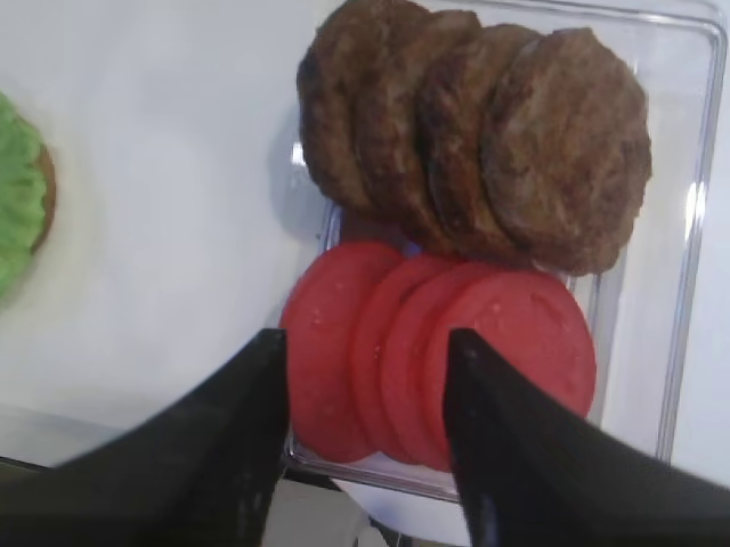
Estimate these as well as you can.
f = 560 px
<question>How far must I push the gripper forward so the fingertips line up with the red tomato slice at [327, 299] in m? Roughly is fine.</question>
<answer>0.07 metres</answer>
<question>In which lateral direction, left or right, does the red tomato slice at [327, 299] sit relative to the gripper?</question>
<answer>left</answer>
